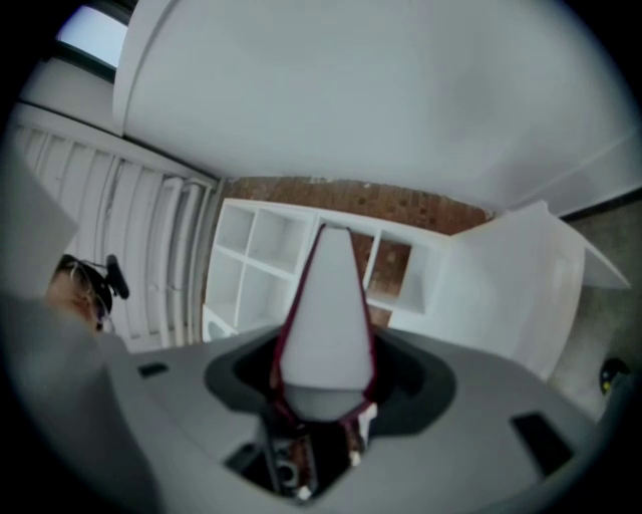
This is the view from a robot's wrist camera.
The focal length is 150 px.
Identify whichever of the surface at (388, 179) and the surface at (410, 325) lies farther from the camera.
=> The surface at (388, 179).
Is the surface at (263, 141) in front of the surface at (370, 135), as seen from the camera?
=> Nope.
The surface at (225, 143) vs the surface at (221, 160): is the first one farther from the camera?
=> Nope.
